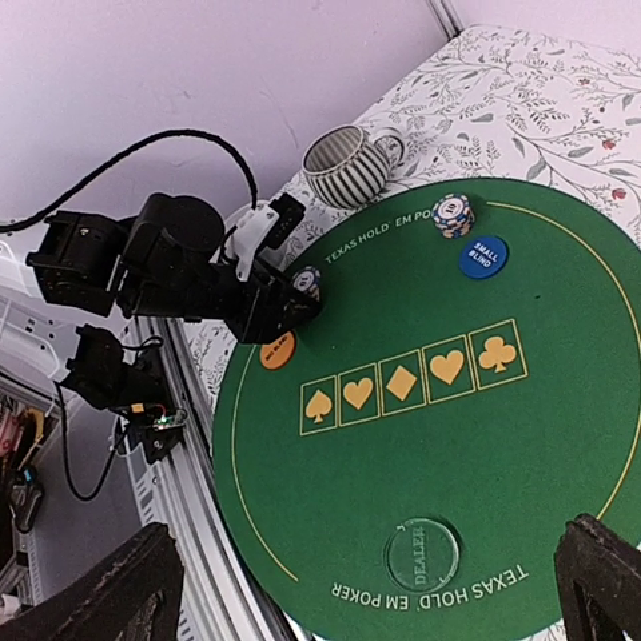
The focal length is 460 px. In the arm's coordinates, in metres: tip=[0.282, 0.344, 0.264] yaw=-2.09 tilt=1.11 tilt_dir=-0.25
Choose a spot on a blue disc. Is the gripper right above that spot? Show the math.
Blue disc: pixel (484, 257)
Going straight down, the gripper lands at: (540, 564)
Error right in the image ≈ 0.001 m
Error up in the image ≈ 0.276 m
Image right, in the arm's axes = (cos(yaw), sin(yaw)) = (cos(-2.09), sin(-2.09)) = (-0.496, -0.868)
Image up, in the arm's axes = (-sin(yaw), cos(yaw)) = (0.868, -0.496)
Move = error right · image right + error up · image up = 0.001 · (-0.496, -0.868) + 0.276 · (0.868, -0.496) = (0.239, -0.138) m
Target = tip + move = (0.282, 0.344) + (0.239, -0.138) = (0.521, 0.206) m
Length of the move = √(0.239² + (-0.138)²) = 0.276 m
Lined up (within 0.02 m)? 0.276 ≥ 0.02, so no
